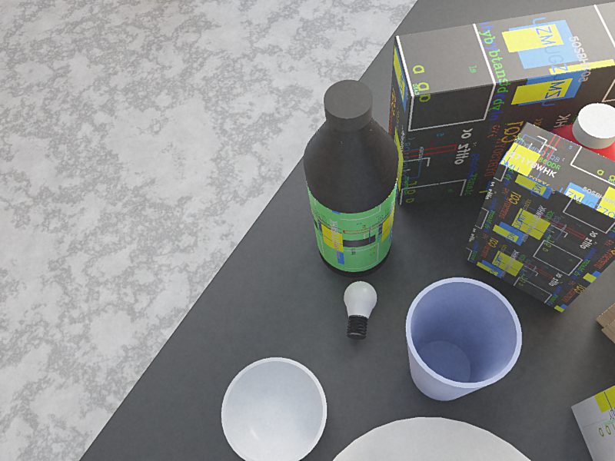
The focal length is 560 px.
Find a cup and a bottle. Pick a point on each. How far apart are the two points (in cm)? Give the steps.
Cup: pixel (460, 337), depth ≈ 45.4 cm
Bottle: pixel (351, 182), depth ≈ 37.2 cm
Difference across the image ≈ 15.3 cm
Depth difference = 45.4 − 37.2 = 8.2 cm
Distance = √(difference across the image² + depth difference²) = √(15.3² + 8.2²) = 17.4 cm
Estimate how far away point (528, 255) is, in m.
0.438
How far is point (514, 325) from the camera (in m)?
0.365
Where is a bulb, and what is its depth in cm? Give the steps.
Pixel: (359, 308)
Opposite edges: (360, 281), (360, 339)
Size in pixels = 339 − 281 = 58 px
Physical size ≈ 4.9 cm
Depth = focal length × physical size / size in pixels = 560 × 4.9 / 58 = 47.3 cm
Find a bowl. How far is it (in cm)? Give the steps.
Pixel: (274, 411)
Opposite edges: (222, 409), (326, 409)
Size in pixels = 326 − 222 = 104 px
Physical size ≈ 8.3 cm
Depth = focal length × physical size / size in pixels = 560 × 8.3 / 104 = 44.7 cm
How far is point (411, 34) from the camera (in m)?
0.423
